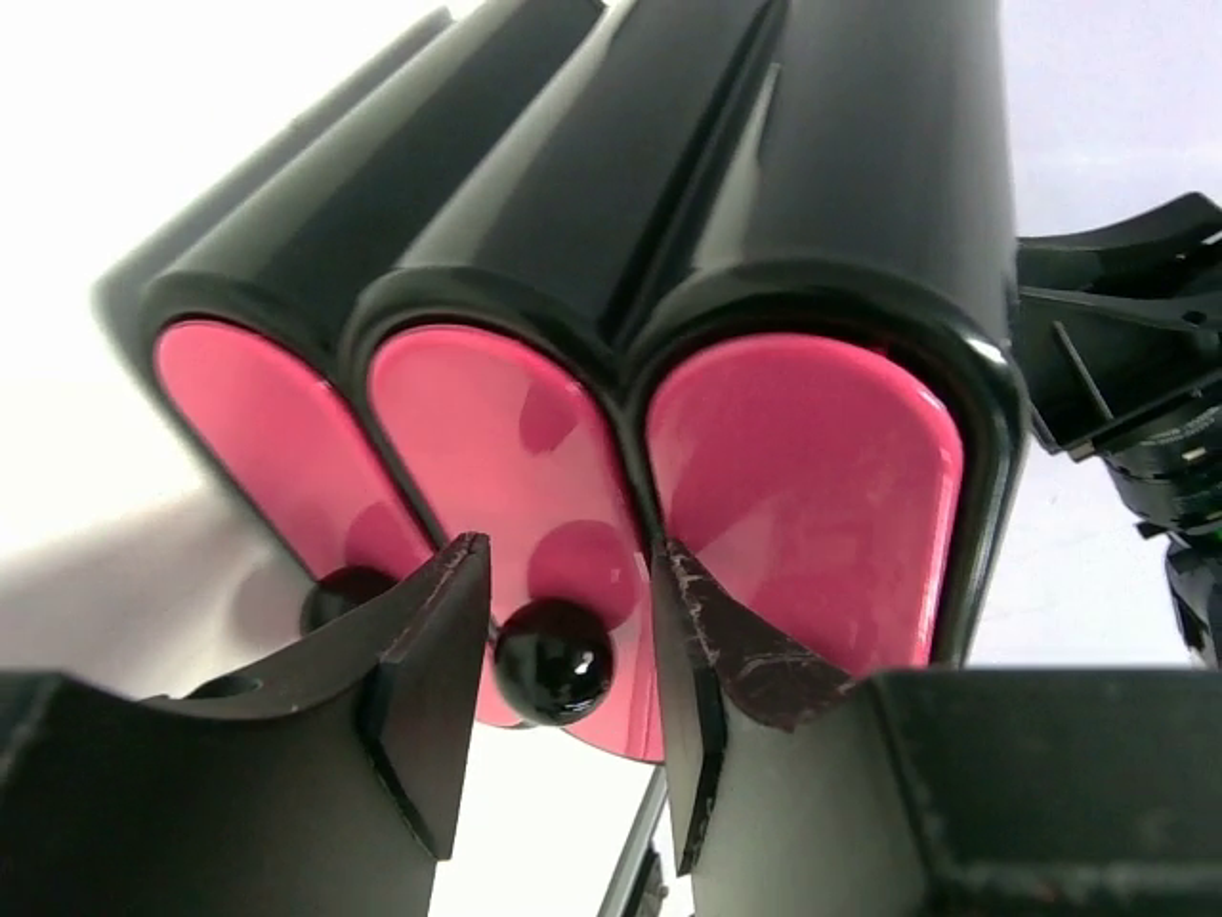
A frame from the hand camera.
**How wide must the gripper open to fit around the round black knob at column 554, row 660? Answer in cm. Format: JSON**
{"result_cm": 2.7}

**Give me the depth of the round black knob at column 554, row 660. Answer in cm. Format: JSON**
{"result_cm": 17.2}

